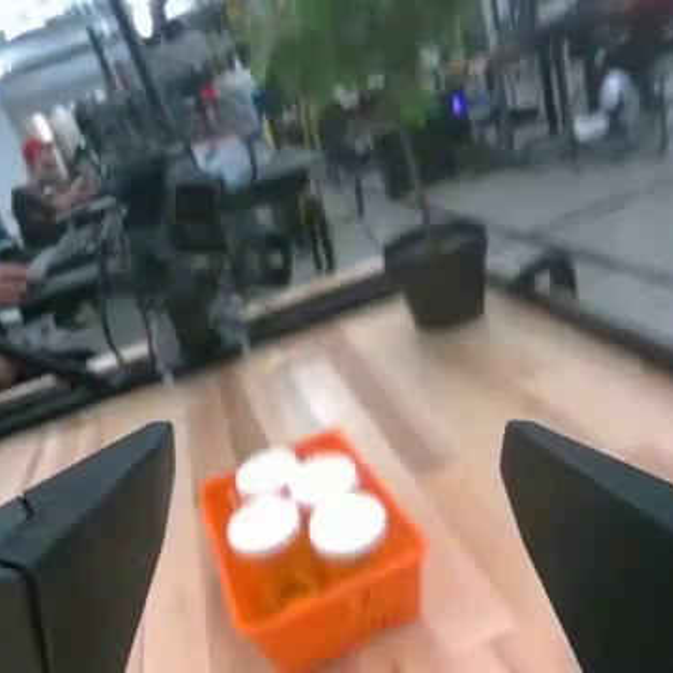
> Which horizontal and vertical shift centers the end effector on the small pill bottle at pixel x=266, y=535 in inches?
0.8 to the left, then 7.0 down
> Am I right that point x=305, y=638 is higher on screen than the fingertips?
no
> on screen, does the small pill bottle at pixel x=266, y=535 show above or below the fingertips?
below
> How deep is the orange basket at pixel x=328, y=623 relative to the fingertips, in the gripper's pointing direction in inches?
6.2
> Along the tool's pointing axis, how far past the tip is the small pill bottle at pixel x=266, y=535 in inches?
7.9
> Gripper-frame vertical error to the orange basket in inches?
8.0 down
